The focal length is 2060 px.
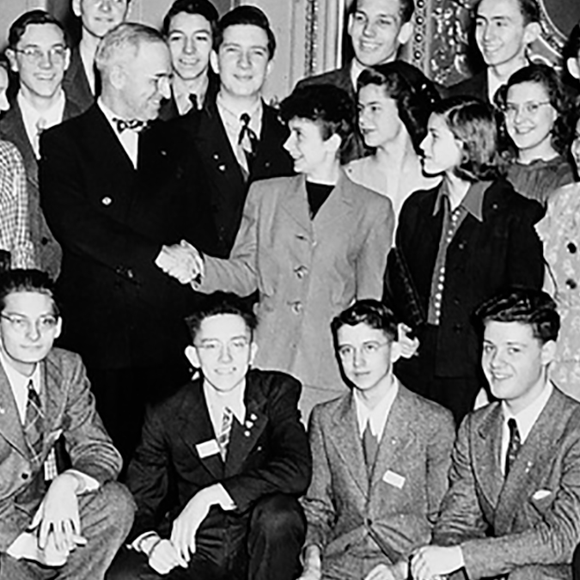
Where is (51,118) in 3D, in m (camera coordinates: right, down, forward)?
(-0.65, -0.47, 5.61)

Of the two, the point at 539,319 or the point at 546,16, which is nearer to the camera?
the point at 539,319

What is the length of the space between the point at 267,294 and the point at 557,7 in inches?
93.8

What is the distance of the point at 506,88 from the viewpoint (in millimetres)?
5495

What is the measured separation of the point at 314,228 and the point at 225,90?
19.2 inches

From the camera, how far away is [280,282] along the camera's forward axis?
534 cm

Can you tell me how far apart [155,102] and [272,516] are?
1117 mm

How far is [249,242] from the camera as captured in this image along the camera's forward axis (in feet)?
17.7

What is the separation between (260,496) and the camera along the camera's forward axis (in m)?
5.06

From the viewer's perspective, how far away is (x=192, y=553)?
5050mm

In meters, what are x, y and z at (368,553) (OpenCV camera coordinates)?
(0.19, 0.64, 5.04)

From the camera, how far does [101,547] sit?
199 inches

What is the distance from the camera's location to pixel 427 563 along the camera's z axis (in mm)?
4838

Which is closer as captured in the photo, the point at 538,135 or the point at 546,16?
the point at 538,135

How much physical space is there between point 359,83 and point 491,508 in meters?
1.29

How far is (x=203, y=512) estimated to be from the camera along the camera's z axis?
501cm

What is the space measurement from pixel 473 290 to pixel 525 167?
1.39 ft

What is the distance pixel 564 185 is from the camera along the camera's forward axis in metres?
5.34

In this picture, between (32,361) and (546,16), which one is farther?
(546,16)

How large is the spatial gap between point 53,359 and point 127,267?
12.2 inches

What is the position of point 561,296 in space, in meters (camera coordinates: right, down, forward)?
(0.68, 0.02, 5.21)
